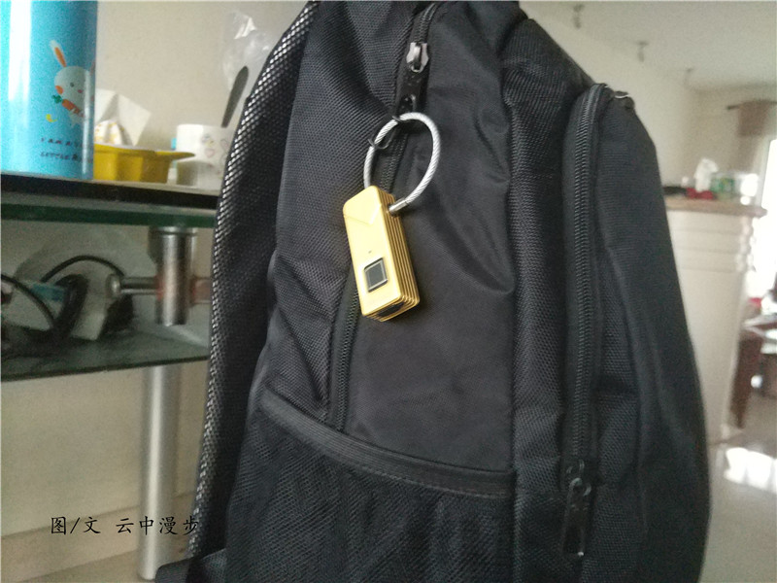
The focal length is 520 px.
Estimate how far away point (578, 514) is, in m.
0.271
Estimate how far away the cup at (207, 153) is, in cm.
57.0
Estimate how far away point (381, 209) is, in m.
0.284
